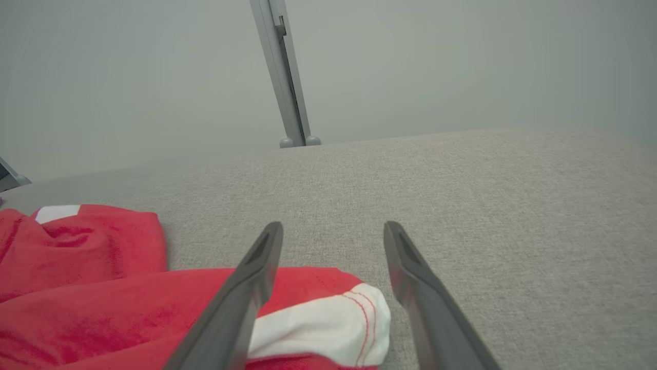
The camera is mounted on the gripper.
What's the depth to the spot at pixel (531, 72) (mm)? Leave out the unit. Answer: 522
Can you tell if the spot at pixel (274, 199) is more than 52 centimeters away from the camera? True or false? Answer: false
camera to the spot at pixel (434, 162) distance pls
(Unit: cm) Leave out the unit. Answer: 26.9
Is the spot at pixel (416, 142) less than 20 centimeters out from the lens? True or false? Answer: false
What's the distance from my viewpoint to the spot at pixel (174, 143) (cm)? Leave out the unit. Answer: 69.8
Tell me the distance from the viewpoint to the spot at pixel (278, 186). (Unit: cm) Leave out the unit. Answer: 26.5
